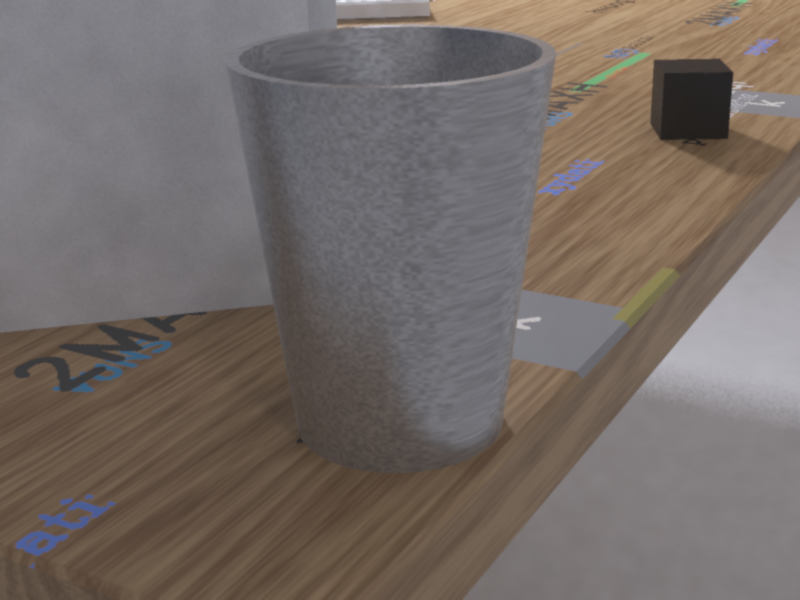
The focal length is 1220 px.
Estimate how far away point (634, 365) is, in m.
0.387
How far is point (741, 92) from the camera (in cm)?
66.2
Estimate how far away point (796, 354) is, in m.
2.354
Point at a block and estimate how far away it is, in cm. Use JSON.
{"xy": [691, 99], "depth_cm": 56.6}
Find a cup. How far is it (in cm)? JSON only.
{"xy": [395, 227], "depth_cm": 26.2}
